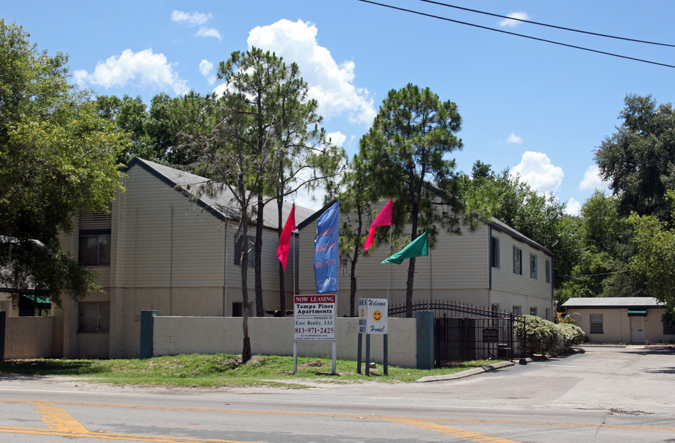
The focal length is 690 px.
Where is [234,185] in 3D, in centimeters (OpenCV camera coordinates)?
(-399, -140, 2664)

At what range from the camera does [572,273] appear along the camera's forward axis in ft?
210

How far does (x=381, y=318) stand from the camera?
20118 millimetres

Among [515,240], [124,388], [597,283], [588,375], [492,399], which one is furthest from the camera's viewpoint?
[597,283]

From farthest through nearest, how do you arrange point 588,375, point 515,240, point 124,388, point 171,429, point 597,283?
point 597,283 → point 515,240 → point 588,375 → point 124,388 → point 171,429

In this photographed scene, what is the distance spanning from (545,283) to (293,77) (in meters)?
23.0

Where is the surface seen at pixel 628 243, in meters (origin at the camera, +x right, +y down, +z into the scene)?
(23.51, 1.77, 55.18)

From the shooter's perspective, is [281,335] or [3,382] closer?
[3,382]

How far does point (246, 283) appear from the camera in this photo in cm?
2404

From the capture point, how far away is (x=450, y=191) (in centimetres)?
2479

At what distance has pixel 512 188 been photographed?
2108 inches

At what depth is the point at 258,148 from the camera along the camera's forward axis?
2481 cm

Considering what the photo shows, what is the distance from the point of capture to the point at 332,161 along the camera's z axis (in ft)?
81.1

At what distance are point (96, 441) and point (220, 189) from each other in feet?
52.9

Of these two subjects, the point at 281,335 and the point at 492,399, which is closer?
the point at 492,399

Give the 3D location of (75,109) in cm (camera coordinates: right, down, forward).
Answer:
(-1002, -429, 2644)

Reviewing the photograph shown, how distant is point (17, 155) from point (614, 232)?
63908 millimetres

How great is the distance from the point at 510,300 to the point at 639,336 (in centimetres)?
1982

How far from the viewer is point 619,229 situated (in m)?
69.0

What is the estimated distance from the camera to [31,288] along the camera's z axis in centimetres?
2629

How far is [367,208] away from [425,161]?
423 cm

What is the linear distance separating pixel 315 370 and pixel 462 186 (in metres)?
9.01

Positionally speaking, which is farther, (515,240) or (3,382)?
(515,240)
